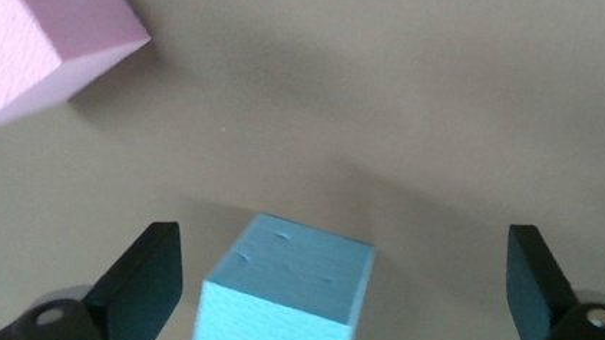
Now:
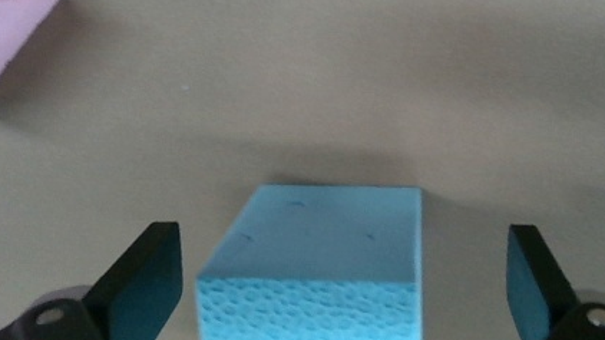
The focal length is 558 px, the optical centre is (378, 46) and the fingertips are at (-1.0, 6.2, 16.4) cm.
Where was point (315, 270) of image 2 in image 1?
[287, 298]
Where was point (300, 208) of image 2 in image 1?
[284, 242]
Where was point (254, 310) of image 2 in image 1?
[241, 325]
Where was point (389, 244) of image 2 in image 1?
[339, 289]
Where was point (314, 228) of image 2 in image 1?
[292, 264]
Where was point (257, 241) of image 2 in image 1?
[250, 263]
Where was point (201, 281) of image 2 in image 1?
[205, 290]
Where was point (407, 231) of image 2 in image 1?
[354, 281]
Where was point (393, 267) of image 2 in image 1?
[338, 310]
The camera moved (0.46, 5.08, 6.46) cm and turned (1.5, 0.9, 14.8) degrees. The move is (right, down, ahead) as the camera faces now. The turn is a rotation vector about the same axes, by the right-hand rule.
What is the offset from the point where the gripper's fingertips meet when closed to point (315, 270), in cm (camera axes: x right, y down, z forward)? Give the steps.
In image 1: (287, 298)
Lens distortion: small
Corrected for the turn = (287, 298) rotated by (-1.5, -0.9, -14.8) degrees = (347, 332)
Parallax in y = 332 − 270 = 62 px
Pixels from centre = 332 − 46 = 286 px
Depth = (focal length × move down − pixels from centre × move ahead) / parallax = (558 × 5.08 − 286 × 6.46) / 62 = (2834.64 − 1847.56) / 62 = 987.08 / 62 = 15.9 cm
Right of the camera = (x − centre x) × depth / focal length = (315 − 378) × 15.9 / 558 = -1.8 cm
Down from the camera = (y − centre y) × depth / focal length = (270 − 46) × 15.9 / 558 = 6.4 cm
From the fingertips = (right, down, depth) − fingertips = (-1.8, 6.4, 15.9) − (-1.0, 6.2, 16.4) = (-0.8, 0.2, -0.5) cm
Between the fingers? yes
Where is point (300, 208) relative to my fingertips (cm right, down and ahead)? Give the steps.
In image 1: (284, 242)
Lens distortion: small
Corrected for the turn = (284, 242) rotated by (-1.5, -0.9, -14.8) degrees = (330, 278)
Parallax in y = 278 − 208 = 70 px
Pixels from centre = 278 − 46 = 232 px
Depth = (focal length × move down − pixels from centre × move ahead) / parallax = (558 × 5.08 − 232 × 6.46) / 70 = (2834.64 − 1498.72) / 70 = 1335.92 / 70 = 19.1 cm
Right of the camera = (x − centre x) × depth / focal length = (300 − 378) × 19.1 / 558 = -2.7 cm
Down from the camera = (y − centre y) × depth / focal length = (208 − 46) × 19.1 / 558 = 5.5 cm
From the fingertips = (right, down, depth) − fingertips = (-2.7, 5.5, 19.1) − (-1.0, 6.2, 16.4) = (-1.7, -0.7, 2.7) cm
Between the fingers? no
